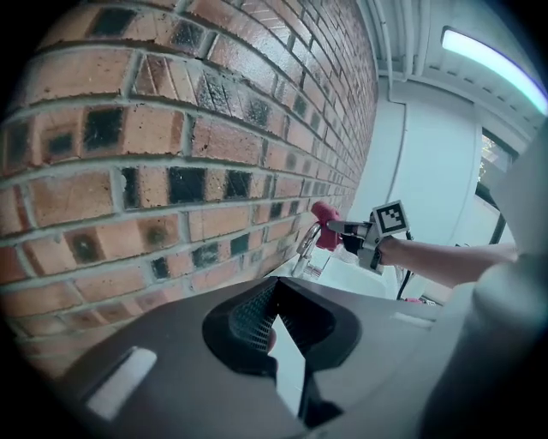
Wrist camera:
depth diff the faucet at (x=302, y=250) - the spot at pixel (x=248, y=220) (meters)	0.050
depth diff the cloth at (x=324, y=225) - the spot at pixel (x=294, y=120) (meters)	0.107
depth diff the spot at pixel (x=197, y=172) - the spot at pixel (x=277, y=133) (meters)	-0.067
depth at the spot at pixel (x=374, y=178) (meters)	1.233
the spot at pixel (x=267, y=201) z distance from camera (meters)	0.267
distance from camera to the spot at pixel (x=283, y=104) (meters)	0.187
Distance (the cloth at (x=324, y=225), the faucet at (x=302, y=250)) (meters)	0.095
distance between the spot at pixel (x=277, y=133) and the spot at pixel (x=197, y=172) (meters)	0.155
